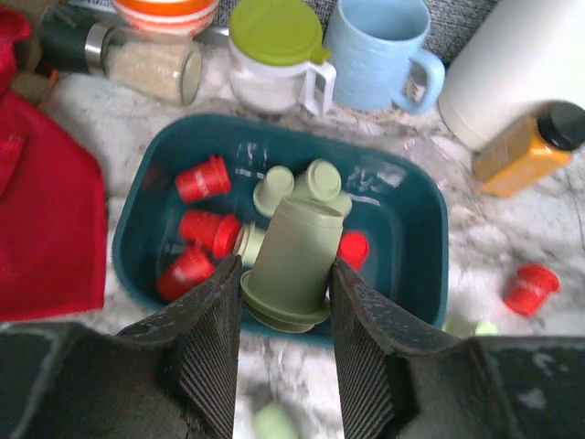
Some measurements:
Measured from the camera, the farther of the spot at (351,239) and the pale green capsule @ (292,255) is the spot at (351,239).
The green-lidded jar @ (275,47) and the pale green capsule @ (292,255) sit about 9.4 inches from each other.
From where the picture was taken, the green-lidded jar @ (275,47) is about 12.1 inches away.
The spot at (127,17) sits 12.9 inches from the camera.
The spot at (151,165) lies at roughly 10.7 inches from the camera.
